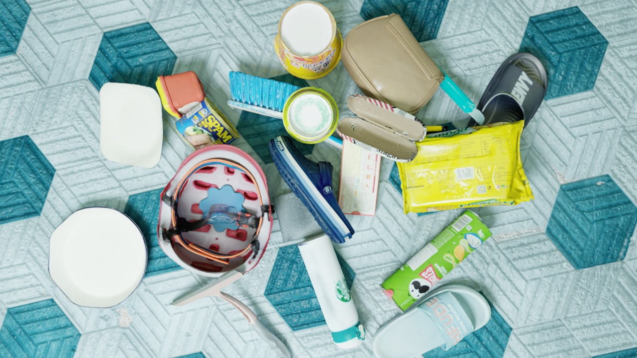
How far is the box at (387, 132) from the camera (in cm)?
85.0
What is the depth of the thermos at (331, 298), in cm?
90.3
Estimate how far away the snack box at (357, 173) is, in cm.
91.0
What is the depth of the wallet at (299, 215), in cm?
93.5
